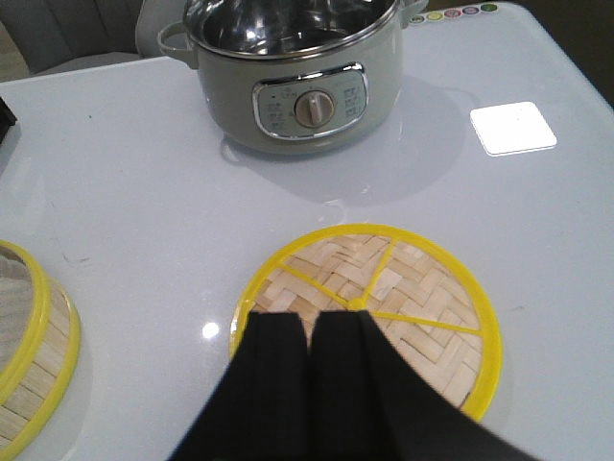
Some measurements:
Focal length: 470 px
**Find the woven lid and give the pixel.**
[422, 308]

